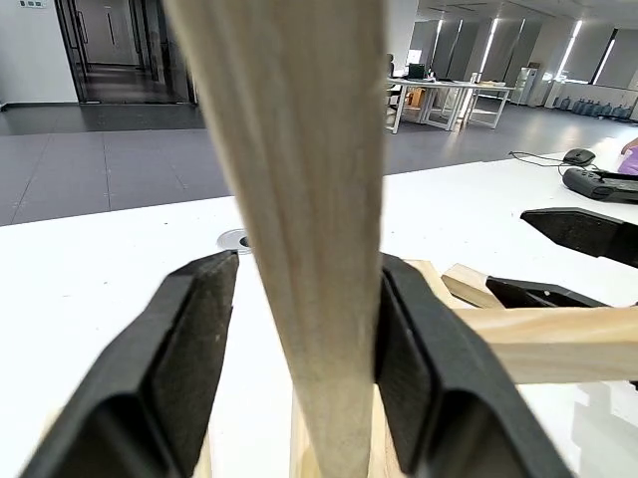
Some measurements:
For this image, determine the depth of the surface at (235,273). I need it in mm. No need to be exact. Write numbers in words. ninety-three millimetres
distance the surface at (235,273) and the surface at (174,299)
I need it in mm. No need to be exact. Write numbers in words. twenty-eight millimetres
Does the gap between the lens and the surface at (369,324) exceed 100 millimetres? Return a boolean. false
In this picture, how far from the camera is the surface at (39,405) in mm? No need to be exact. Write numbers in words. one hundred eighty millimetres
